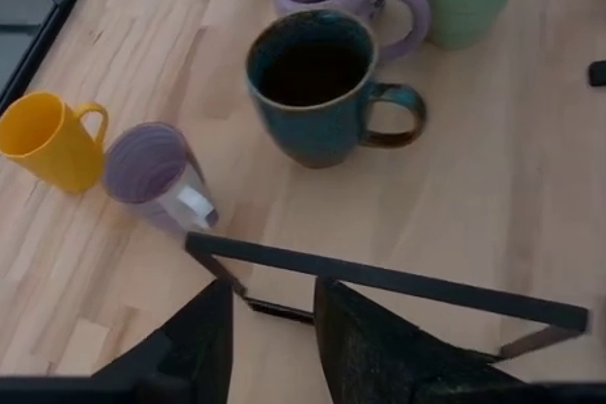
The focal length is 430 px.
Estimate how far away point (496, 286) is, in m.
0.33
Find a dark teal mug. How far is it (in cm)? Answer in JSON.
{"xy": [311, 59], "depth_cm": 35.7}
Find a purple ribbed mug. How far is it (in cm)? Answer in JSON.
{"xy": [148, 148], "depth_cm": 41.7}
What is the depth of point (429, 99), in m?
0.41
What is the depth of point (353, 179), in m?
0.40
